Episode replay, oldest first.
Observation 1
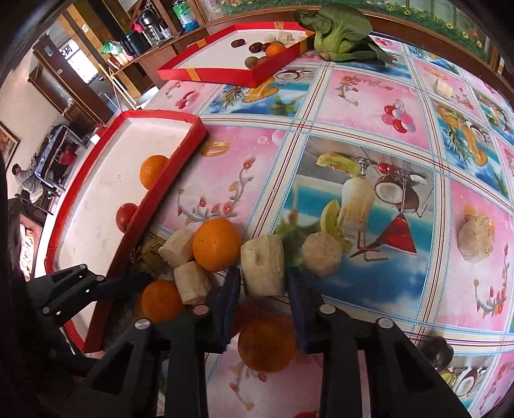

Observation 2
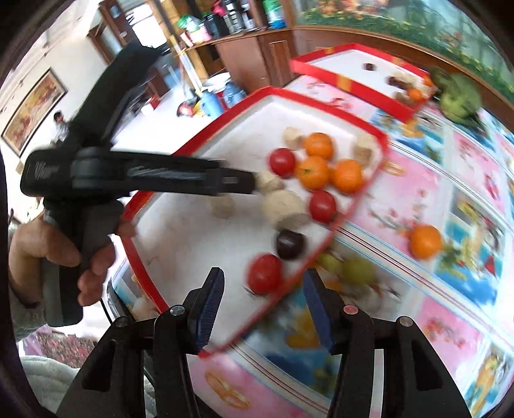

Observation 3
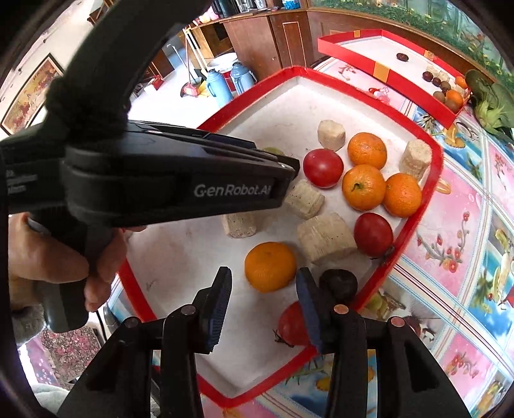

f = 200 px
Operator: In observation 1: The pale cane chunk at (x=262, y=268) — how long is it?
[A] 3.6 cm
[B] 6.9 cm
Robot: [A]
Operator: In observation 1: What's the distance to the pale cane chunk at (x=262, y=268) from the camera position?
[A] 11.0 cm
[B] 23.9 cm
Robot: [A]
